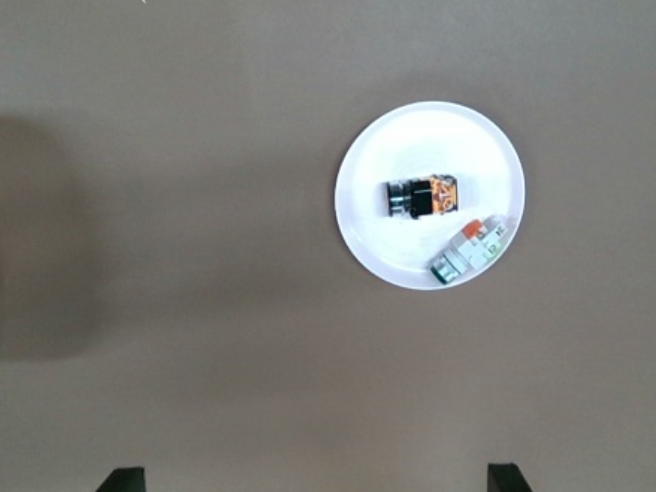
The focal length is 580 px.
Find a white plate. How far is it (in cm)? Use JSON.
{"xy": [419, 139], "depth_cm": 55.6}
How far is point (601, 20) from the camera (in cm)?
53.0
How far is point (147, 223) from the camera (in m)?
0.58
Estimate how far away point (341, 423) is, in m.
0.65
